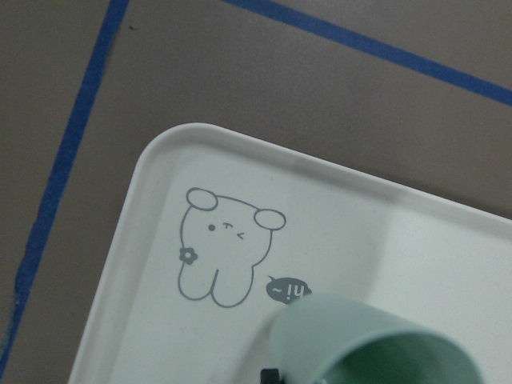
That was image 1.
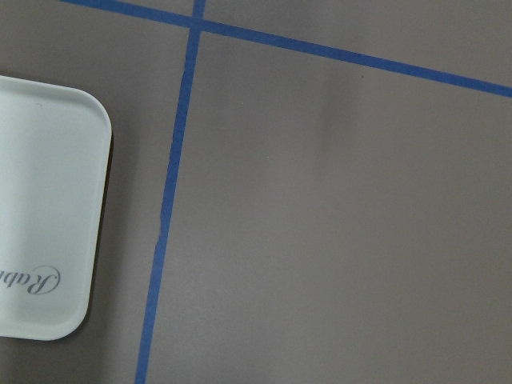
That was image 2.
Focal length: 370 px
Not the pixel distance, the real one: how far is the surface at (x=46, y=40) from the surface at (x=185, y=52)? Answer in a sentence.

A string stretched from the surface at (x=46, y=40) to the surface at (x=185, y=52) would measure 117 millimeters.

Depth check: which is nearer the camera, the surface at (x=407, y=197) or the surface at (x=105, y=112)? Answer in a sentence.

Measured from the camera, the closer of the surface at (x=407, y=197) and the surface at (x=105, y=112) is the surface at (x=105, y=112).

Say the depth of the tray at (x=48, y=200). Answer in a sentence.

The tray at (x=48, y=200) lies at roughly 323 millimeters from the camera.

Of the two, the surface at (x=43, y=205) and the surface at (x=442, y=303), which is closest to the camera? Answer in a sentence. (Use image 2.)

Between the surface at (x=43, y=205) and the surface at (x=442, y=303), the one closer to the camera is the surface at (x=43, y=205).

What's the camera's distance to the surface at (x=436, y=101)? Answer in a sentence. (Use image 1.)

The range from the camera to the surface at (x=436, y=101) is 227 millimeters.

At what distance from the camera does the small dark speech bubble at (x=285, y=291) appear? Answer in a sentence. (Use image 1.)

The camera's distance to the small dark speech bubble at (x=285, y=291) comes out to 212 millimeters.

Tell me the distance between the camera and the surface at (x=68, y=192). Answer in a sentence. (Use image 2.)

The estimated depth of the surface at (x=68, y=192) from the camera is 324 millimeters.

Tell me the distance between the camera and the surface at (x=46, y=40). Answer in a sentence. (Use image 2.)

In camera coordinates, the surface at (x=46, y=40) has a depth of 316 millimeters.

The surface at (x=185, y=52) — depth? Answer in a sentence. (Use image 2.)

Measured from the camera, the surface at (x=185, y=52) is 332 millimeters away.

